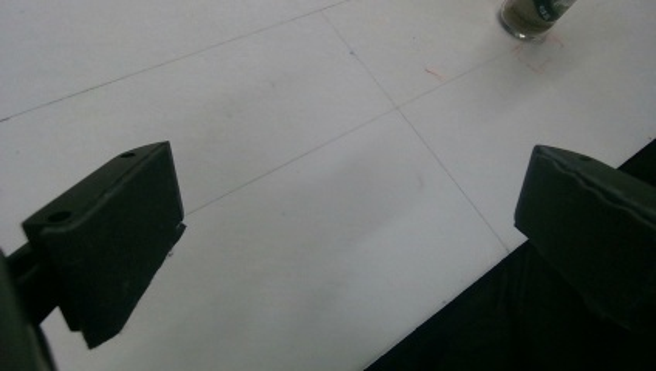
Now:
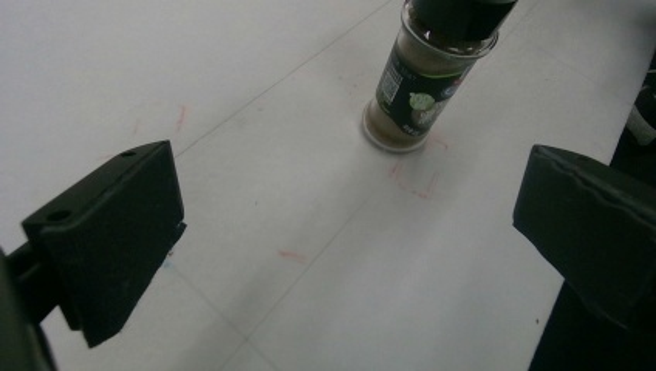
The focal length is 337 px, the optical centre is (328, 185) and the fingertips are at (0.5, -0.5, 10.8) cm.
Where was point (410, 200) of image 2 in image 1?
[525, 69]
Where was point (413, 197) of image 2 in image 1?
[527, 69]
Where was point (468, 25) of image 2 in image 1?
out of view
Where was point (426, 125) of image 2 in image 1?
[558, 11]
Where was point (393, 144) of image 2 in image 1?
[522, 28]
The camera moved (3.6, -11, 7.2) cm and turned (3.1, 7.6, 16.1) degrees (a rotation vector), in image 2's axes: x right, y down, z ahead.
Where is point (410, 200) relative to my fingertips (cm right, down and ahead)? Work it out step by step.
Match in image 1: (525, 69)
Lens distortion: small
Without the rotation = (525, 69) rotated by (-3.1, -7.6, -16.1) degrees = (433, 55)
Shift in y = 55 - 200 = -145 px
Pixels from centre = 55 - 185 = -130 px
Depth = (focal length × move down - pixels from centre × move ahead) / shift = (337 × (-11) - (-130) × 7.2) / (-145) = (-3707 - (-936)) / (-145) = -2771 / (-145) = 19.1 cm
Right of the camera = (x - centre x) × depth / focal length = (410 - 328) × 19.1 / 337 = 4.6 cm
Down from the camera = (y - centre y) × depth / focal length = (200 - 185) × 19.1 / 337 = 0.9 cm
Offset = (right, down, depth) - fingertips = (4.6, 0.9, 19.1) - (0.5, -0.5, 10.8) = (4.1, 1.4, 8.3) cm
Would closing now pinch that exact spot? no
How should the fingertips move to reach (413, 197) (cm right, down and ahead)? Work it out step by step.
Match in image 1: (527, 69)
Lens distortion: small
Without the rotation = (527, 69) rotated by (-3.1, -7.6, -16.1) degrees = (435, 54)
Shift in y = 54 - 197 = -143 px
Pixels from centre = 54 - 185 = -131 px
Depth = (focal length × move down - pixels from centre × move ahead) / shift = (337 × (-11) - (-131) × 7.2) / (-143) = (-3707 - (-943.2)) / (-143) = -2763.8 / (-143) = 19.3 cm
Right of the camera = (x - centre x) × depth / focal length = (413 - 328) × 19.3 / 337 = 4.9 cm
Down from the camera = (y - centre y) × depth / focal length = (197 - 185) × 19.3 / 337 = 0.7 cm
Offset = (right, down, depth) - fingertips = (4.9, 0.7, 19.3) - (0.5, -0.5, 10.8) = (4.4, 1.2, 8.5) cm
Would closing now pinch that exact spot? no
